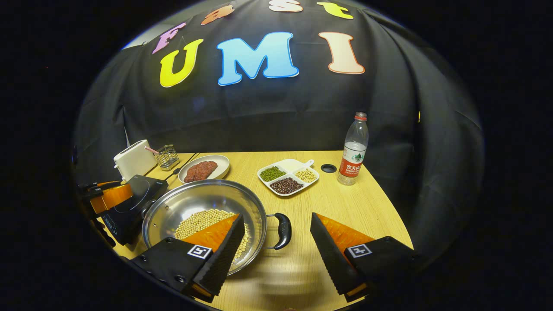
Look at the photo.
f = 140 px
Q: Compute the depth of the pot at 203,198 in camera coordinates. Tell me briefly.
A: I'd estimate 12.3 inches.
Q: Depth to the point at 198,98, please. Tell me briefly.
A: Somewhere near 21.8 inches.
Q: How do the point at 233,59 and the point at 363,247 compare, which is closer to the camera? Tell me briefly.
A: The point at 363,247 is nearer the lens.
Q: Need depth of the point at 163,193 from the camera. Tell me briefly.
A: 12.7 inches.
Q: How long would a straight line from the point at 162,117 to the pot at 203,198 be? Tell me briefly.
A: About 28.9 inches.
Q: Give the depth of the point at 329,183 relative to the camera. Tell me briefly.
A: 15.6 inches or so.
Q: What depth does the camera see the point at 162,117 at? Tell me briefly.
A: Around 23.9 inches.
